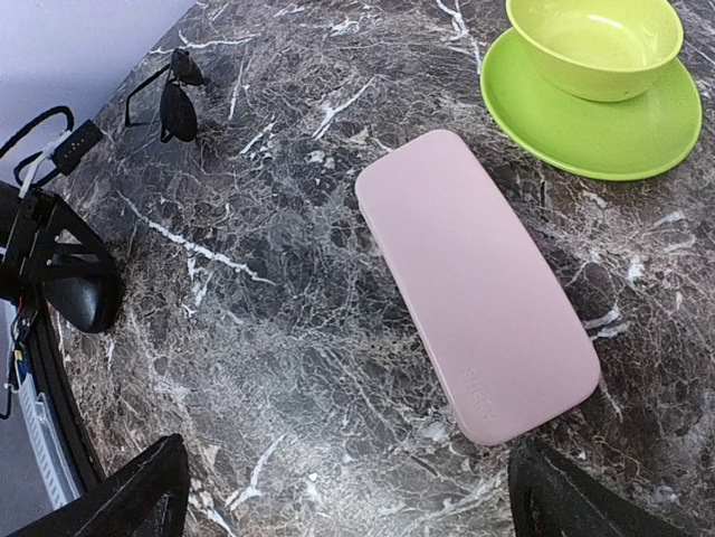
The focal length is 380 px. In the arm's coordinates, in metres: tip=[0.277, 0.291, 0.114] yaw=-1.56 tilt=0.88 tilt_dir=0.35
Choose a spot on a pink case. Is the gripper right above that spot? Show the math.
Pink case: pixel (509, 349)
Where the gripper would land: (423, 437)
Offset right in the image ≈ 0.046 m
Offset up in the image ≈ 0.039 m
Image right, in the arm's axes = (cos(yaw), sin(yaw)) = (cos(-1.56), sin(-1.56)) = (0.011, -1.000)
Image up, in the arm's axes = (-sin(yaw), cos(yaw)) = (1.000, 0.011)
Move = offset right × image right + offset up × image up = 0.046 × (0.011, -1.000) + 0.039 × (1.000, 0.011) = (0.040, -0.046) m
Target = tip + move = (0.277, 0.291) + (0.040, -0.046) = (0.317, 0.245) m
Length of the move = √(0.040² + (-0.046)²) = 0.061 m
Lined up (within 0.02 m)? 0.061 ≥ 0.02, so no
